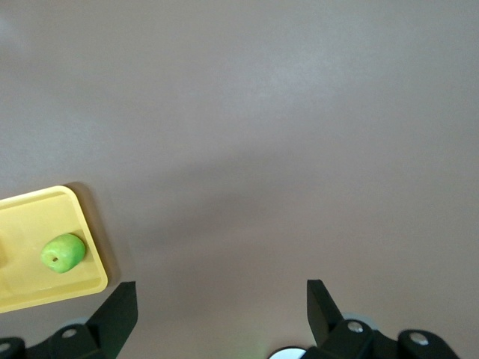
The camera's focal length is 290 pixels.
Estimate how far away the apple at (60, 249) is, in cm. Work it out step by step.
Real size ≈ 7.3 cm
Edge pixels: (51, 240), (75, 265)
Size in pixels = √((75 - 51)² + (265 - 240)²) = 35 px
Distance = focal length · real size / size in pixels = 290 · 7.3 / 35 = 60.5 cm
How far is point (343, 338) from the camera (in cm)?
9.8
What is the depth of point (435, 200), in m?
0.608
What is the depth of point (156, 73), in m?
0.581
